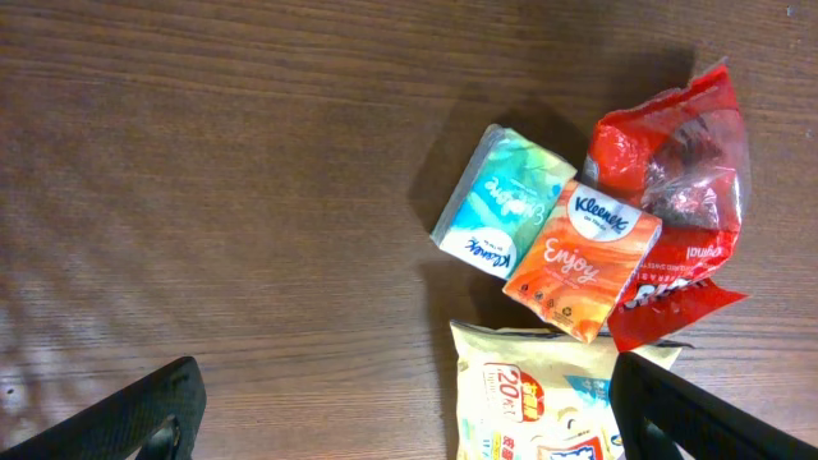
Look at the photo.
[request] Find the true width of the orange Kleenex pack at [569, 280]. Give it in centimetres. Roughly is fine.
[reply] My estimate is 5 cm.
[request] What is the depth value of the orange Kleenex pack at [569, 280], in centimetres? Roughly is fine.
[reply] Roughly 22 cm from the viewpoint.
[request] Tell me if the teal tissue pack at [515, 178] is wider than 10 cm.
[reply] no
[request] How far away does the yellow packet sit from the point where this was shot, in centimetres? Roughly is fine.
[reply] 24 cm.
[request] how long is the orange Kleenex pack at [569, 280]
Give it in centimetres. Roughly is fine.
[reply] About 7 cm, I think.
[request] Report the longest visible dimension of the teal tissue pack at [515, 178]. Give it in centimetres. Roughly is fine.
[reply] My estimate is 7 cm.
